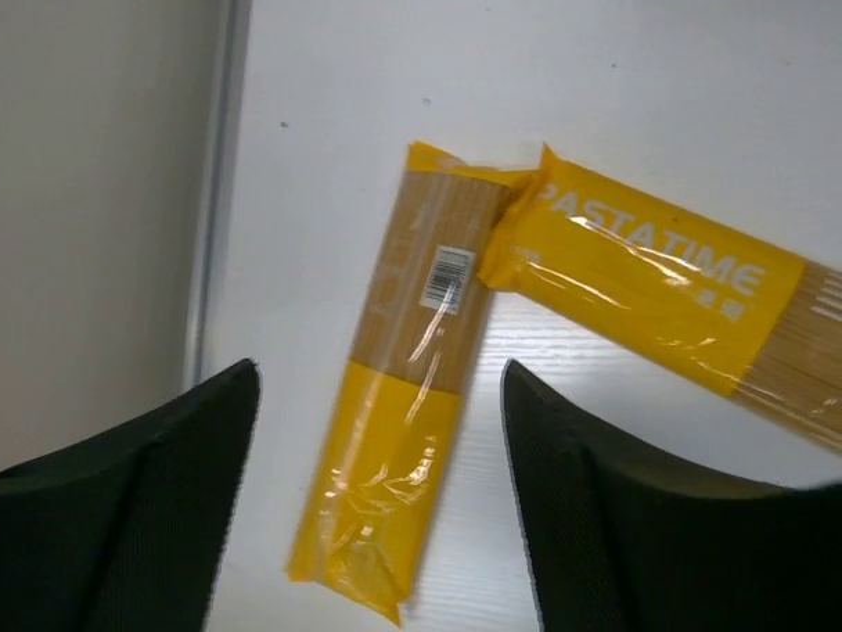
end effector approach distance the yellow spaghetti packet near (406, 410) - 75 millimeters
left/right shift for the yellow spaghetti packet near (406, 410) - right by 10 millimeters
